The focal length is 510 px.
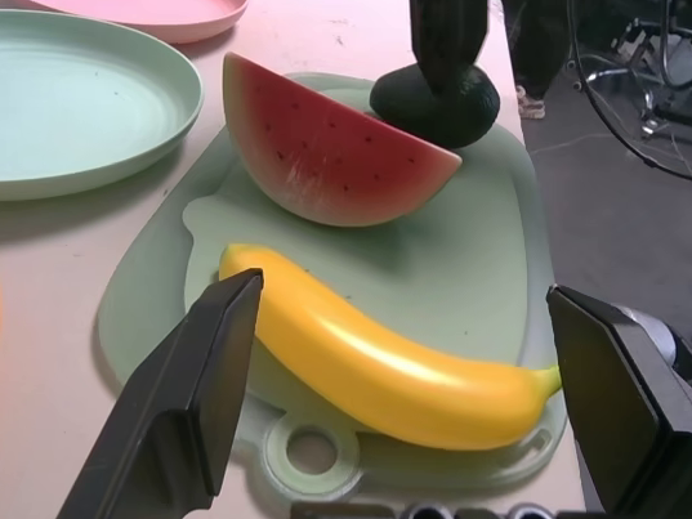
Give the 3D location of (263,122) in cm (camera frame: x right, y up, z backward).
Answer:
(-4.3, 7.2, -27.0)

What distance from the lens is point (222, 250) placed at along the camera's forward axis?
0.258 meters

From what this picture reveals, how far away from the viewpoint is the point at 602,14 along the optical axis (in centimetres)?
277.4

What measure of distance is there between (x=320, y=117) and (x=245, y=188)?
67mm

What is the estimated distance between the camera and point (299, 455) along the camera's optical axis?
0.619 feet

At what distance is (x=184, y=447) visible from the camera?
0.270 ft

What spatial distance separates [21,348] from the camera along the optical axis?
203 millimetres

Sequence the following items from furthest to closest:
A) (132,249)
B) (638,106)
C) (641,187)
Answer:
(638,106) → (641,187) → (132,249)

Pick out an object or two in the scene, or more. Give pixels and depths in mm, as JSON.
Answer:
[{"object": "banana", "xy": [376, 358], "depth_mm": 185}]

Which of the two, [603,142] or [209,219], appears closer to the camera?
[209,219]

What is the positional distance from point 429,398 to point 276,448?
5.9 cm

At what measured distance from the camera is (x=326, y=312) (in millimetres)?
198

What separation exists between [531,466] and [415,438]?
5.3cm

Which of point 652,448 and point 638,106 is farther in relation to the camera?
point 638,106

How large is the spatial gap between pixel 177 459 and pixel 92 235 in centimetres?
20.3

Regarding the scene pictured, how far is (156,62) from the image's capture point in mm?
357

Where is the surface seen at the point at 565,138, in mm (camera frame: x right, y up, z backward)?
(1020, 564, -2330)

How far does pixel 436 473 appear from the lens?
7.44 inches
